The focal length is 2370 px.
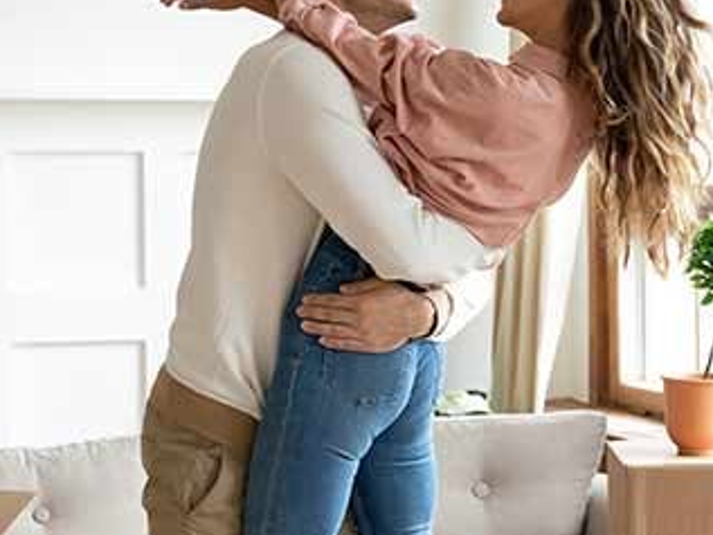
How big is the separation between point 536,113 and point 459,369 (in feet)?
13.8

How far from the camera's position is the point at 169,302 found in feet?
22.7

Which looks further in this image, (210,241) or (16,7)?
(16,7)

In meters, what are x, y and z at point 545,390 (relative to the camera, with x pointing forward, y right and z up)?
(6.51, 0.52, -0.34)

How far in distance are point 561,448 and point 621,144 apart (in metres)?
1.96

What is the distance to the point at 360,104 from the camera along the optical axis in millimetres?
2955

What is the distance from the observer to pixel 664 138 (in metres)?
2.97

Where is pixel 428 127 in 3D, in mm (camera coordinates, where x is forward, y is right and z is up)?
(2910, 88, 172)

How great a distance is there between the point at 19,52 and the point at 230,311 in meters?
3.96

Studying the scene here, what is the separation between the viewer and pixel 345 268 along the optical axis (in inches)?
116

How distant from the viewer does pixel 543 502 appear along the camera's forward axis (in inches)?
191

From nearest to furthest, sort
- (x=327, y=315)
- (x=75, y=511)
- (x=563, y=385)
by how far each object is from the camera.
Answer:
(x=327, y=315) → (x=75, y=511) → (x=563, y=385)

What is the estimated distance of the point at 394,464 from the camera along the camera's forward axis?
3085 millimetres

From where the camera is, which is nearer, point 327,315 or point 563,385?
point 327,315

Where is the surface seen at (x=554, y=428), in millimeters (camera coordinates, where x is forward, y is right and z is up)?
(4896, 410, -334)

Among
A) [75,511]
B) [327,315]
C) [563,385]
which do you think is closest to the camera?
[327,315]

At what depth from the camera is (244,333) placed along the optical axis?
297 cm

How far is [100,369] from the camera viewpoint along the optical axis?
6863 millimetres

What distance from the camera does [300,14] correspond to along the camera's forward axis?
295 cm

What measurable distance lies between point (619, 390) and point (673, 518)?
2.72 meters

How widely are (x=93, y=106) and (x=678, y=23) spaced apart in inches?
158

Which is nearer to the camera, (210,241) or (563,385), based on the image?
(210,241)

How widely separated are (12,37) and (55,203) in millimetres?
482
